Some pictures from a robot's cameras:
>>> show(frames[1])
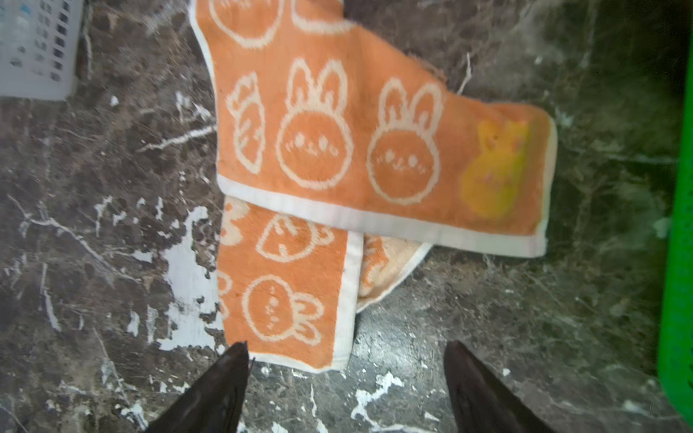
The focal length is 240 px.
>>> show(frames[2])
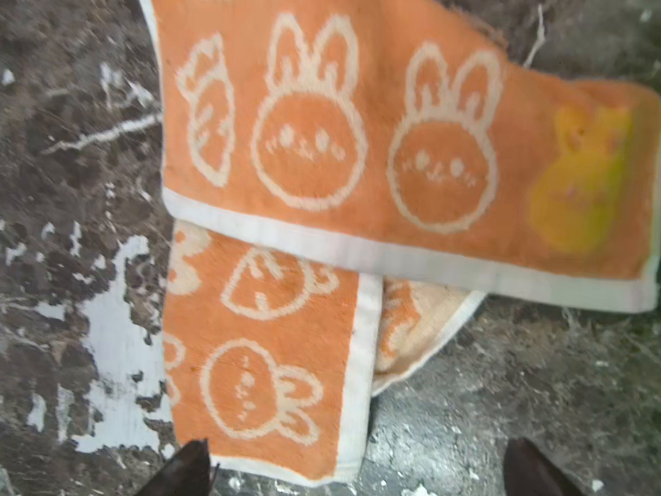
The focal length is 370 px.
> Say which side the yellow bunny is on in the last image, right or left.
Right
